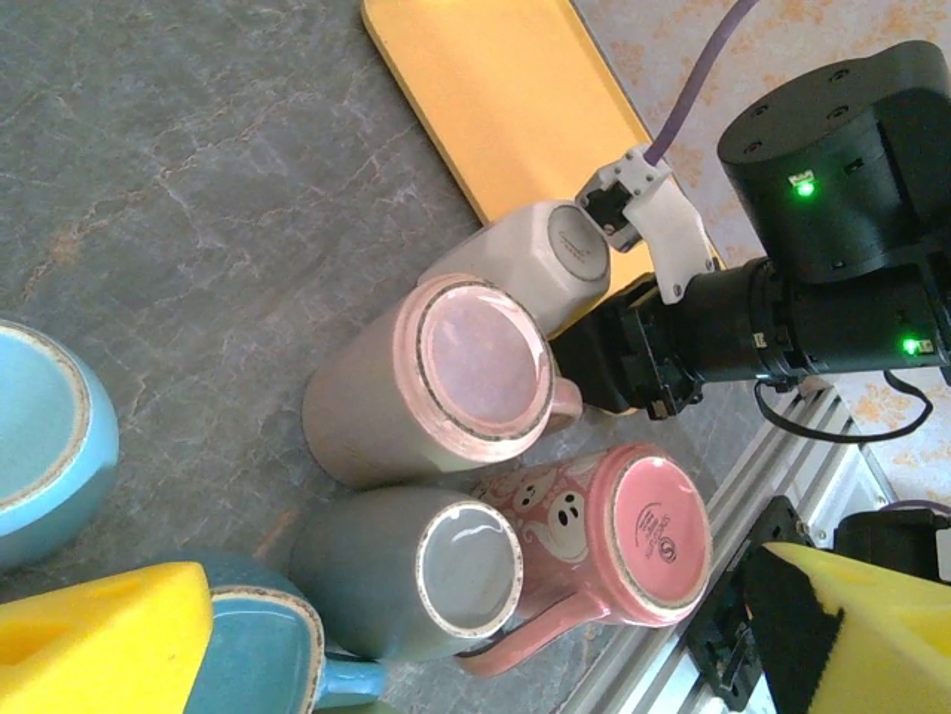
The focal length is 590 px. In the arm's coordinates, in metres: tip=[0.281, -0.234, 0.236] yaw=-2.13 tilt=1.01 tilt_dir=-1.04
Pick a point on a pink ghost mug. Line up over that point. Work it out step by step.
Pink ghost mug: at (639, 521)
Where the gripper would land: (256, 590)
Offset right in the picture: about 0.172 m
Offset up in the picture: about 0.032 m
Picture right, in the arm's axes = (cos(yaw), sin(yaw)) = (cos(-2.13), sin(-2.13)) = (-0.531, -0.848)
Picture up, in the arm's axes = (-sin(yaw), cos(yaw)) = (0.848, -0.531)
Move = offset right * picture right + offset up * picture up = 0.172 * (-0.531, -0.848) + 0.032 * (0.848, -0.531) = (-0.064, -0.163) m
Goal = tip + move = (0.281, -0.234) + (-0.064, -0.163) = (0.217, -0.397) m
Distance to move = sqrt((-0.064)^2 + (-0.163)^2) = 0.175 m
Already lined up (within 0.02 m)? 0.175 >= 0.02, so no
